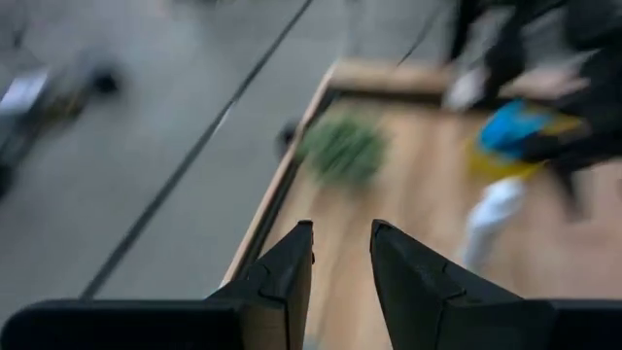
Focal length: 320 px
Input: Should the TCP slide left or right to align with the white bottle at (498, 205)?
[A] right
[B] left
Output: A
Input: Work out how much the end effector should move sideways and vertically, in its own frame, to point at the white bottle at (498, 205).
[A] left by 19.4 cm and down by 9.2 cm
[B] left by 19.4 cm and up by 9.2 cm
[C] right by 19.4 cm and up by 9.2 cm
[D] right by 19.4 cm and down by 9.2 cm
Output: D
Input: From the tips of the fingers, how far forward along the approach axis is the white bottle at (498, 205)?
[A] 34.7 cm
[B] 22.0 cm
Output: B
